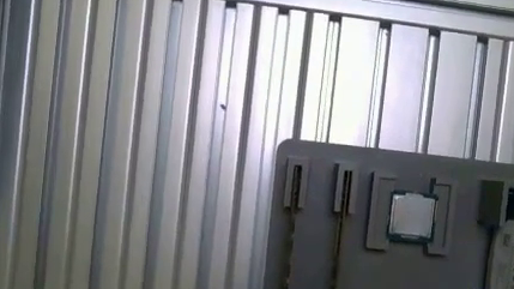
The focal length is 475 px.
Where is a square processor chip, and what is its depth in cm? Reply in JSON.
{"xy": [410, 216], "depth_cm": 35.1}
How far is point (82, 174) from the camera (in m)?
0.351
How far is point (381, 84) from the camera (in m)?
0.367
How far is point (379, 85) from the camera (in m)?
0.367
